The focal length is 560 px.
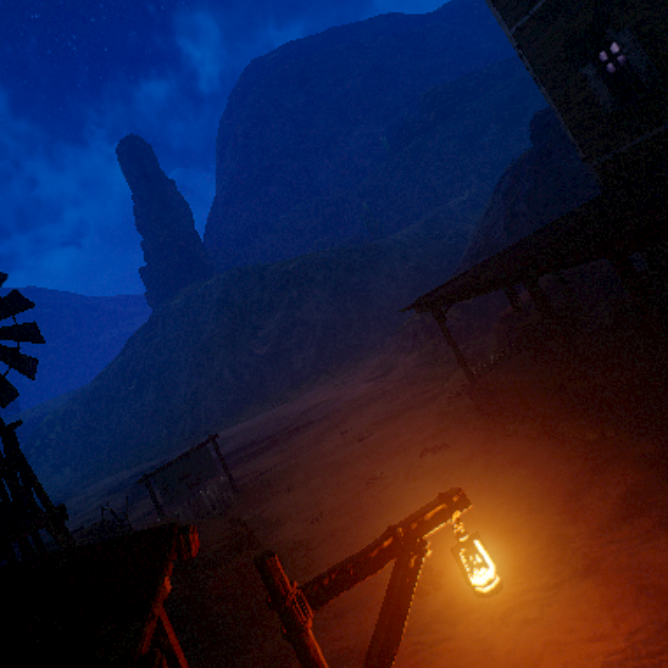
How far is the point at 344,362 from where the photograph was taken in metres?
44.7

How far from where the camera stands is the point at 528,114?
6645 centimetres

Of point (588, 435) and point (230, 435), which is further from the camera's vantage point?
point (230, 435)

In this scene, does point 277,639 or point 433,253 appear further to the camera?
point 433,253

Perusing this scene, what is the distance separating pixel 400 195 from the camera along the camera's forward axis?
7761cm

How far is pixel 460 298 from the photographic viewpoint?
14967 millimetres

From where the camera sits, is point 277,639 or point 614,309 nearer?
point 277,639

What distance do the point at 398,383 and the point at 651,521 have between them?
19.0 metres

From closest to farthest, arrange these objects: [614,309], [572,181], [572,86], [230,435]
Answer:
[572,86] < [614,309] < [572,181] < [230,435]

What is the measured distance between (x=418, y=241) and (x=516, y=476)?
154ft

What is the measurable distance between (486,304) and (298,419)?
465 inches

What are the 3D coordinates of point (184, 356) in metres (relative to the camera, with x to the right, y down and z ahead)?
(-15.64, 2.24, 57.88)

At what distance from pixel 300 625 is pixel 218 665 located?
7760 mm

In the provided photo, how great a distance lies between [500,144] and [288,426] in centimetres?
5061

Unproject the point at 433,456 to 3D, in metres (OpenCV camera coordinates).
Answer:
(2.52, 3.11, 16.03)

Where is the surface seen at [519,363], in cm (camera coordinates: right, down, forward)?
(510, 70, 1695)

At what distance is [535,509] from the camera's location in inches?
435

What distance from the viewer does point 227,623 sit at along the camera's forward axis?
11.3m

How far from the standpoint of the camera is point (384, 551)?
447 cm

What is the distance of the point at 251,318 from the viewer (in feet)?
172

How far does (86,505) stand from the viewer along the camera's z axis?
38073 millimetres

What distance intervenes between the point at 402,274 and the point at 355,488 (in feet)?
118

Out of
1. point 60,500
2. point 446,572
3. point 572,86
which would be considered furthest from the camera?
point 60,500
